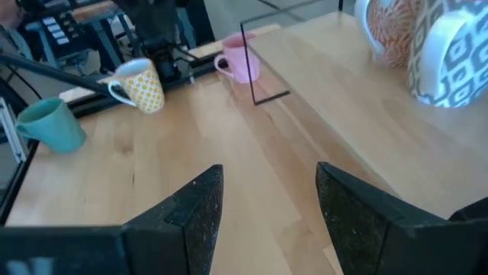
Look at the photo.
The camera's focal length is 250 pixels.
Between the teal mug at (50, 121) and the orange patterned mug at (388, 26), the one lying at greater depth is the teal mug.
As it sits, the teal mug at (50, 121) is 94 millimeters tall.
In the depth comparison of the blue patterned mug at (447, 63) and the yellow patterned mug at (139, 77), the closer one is the blue patterned mug.
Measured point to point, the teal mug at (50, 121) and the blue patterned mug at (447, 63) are 637 millimeters apart.
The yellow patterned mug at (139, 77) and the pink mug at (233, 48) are 217 millimeters apart.
